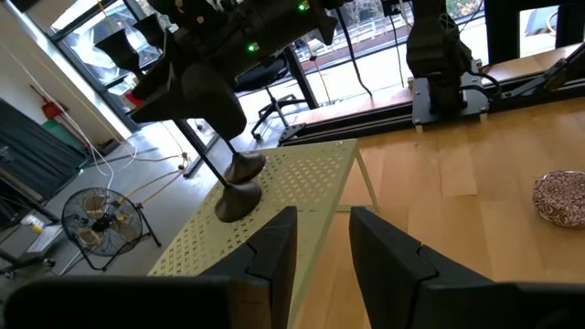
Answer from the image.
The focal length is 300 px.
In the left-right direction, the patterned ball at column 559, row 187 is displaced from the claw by 28.4 cm to the right.
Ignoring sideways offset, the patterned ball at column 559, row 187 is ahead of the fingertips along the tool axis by 20.4 cm.
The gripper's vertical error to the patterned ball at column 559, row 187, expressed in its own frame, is 7.8 cm down.
